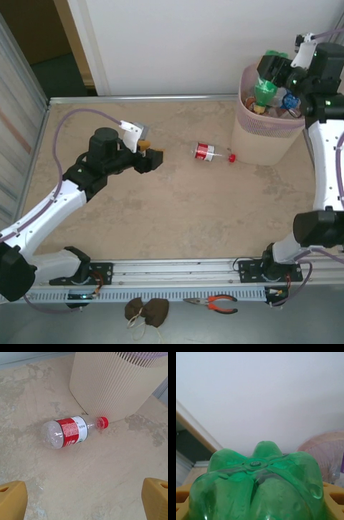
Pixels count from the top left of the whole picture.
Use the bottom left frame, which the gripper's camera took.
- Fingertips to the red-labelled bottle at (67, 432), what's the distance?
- 27.0 centimeters
